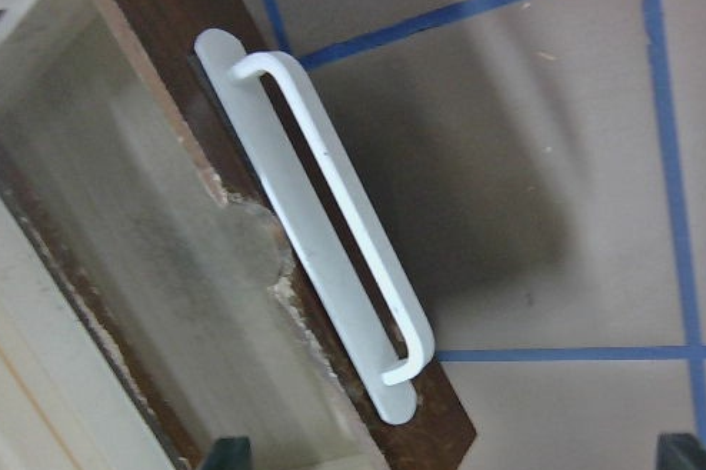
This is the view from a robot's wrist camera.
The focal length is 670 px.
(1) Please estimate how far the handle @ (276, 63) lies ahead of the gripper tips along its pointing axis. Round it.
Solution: 16 centimeters from the fingertips.
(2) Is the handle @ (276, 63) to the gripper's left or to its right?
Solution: For the handle @ (276, 63), it's left.
